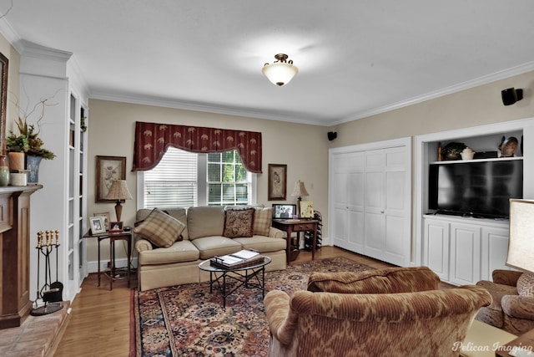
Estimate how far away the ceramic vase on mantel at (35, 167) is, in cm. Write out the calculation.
Edge pixels: (34, 155), (31, 183)
Physical size ≈ 24.7 cm
Size in pixels = √((34 - 31)² + (183 - 155)²) = 28 px
Focal length ≈ 290 px
Depth = focal length × physical size / size in pixels = 290 × 24.7 / 28 = 255.8 cm
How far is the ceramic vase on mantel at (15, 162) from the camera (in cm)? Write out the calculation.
Edge pixels: (16, 151), (16, 171)
Physical size ≈ 15.3 cm
Size in pixels = 171 - 151 = 20 px
Depth = focal length × physical size / size in pixels = 290 × 15.3 / 20 = 221.8 cm
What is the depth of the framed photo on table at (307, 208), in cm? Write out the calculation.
Edge pixels: (306, 200), (306, 218)
Physical size ≈ 31.3 cm
Size in pixels = 218 - 200 = 18 px
Depth = focal length × physical size / size in pixels = 290 × 31.3 / 18 = 504.3 cm
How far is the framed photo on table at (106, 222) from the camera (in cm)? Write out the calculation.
Edge pixels: (107, 212), (107, 230)
Physical size ≈ 23.6 cm
Size in pixels = 230 - 212 = 18 px
Depth = focal length × physical size / size in pixels = 290 × 23.6 / 18 = 380.2 cm
